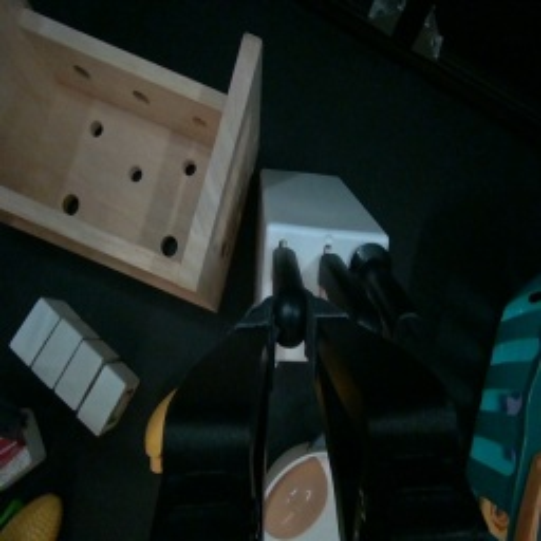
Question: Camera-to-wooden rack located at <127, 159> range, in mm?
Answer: 311 mm.

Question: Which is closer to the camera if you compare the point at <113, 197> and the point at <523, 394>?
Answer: The point at <523, 394>.

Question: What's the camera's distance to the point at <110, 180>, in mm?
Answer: 307 mm.

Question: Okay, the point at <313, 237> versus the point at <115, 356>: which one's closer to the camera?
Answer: The point at <313, 237>.

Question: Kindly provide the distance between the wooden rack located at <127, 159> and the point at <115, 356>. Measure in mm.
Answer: 136 mm.

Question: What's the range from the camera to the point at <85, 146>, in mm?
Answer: 309 mm.

